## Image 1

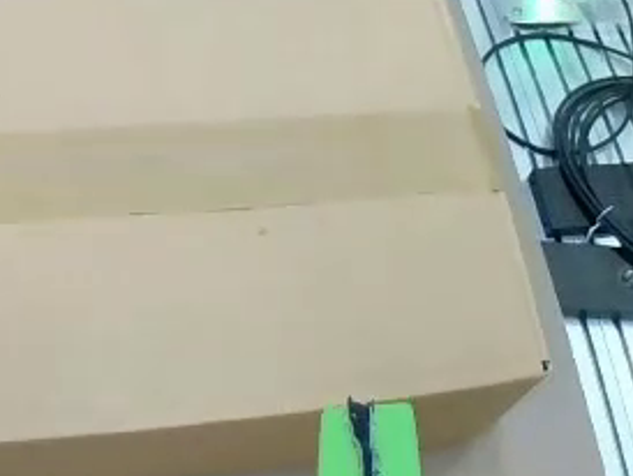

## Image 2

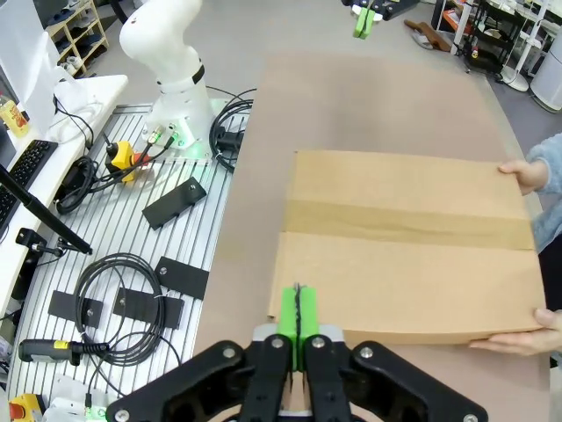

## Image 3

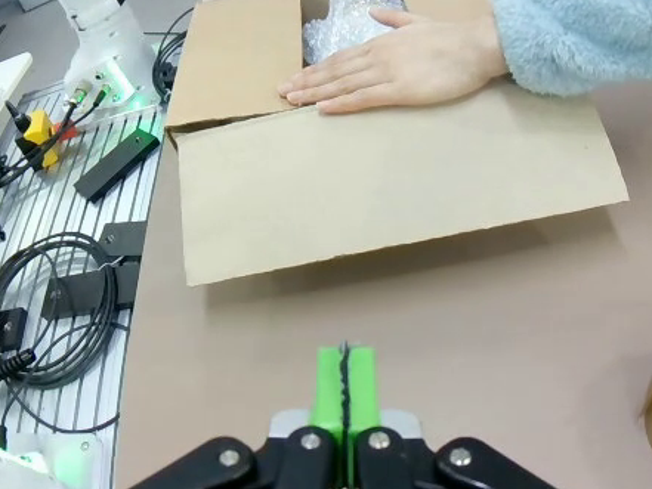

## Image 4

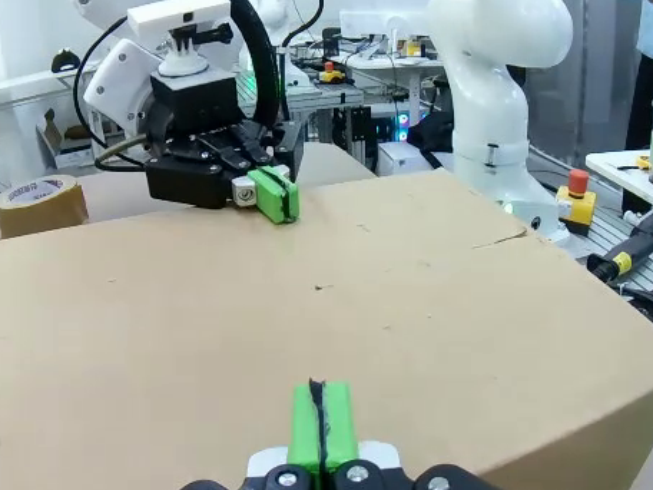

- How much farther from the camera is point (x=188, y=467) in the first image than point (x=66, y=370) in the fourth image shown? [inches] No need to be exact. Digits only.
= 8
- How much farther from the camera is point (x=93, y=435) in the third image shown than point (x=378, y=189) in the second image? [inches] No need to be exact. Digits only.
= 5
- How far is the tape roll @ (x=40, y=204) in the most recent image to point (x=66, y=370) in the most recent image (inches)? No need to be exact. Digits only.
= 16
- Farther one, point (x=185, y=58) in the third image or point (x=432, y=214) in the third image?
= point (x=185, y=58) in the third image
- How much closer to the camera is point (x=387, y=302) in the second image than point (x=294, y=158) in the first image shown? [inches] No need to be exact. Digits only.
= 2
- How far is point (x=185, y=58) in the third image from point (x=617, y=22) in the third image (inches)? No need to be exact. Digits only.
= 15
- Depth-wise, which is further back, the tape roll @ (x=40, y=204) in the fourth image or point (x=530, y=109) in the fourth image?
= point (x=530, y=109) in the fourth image
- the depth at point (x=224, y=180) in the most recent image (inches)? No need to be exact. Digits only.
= 13
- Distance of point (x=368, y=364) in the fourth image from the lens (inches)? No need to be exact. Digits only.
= 8
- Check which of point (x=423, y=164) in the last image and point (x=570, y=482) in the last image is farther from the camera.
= point (x=423, y=164) in the last image
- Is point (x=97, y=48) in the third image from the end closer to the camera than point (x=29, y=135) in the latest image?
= yes
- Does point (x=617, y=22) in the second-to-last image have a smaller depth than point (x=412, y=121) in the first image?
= yes
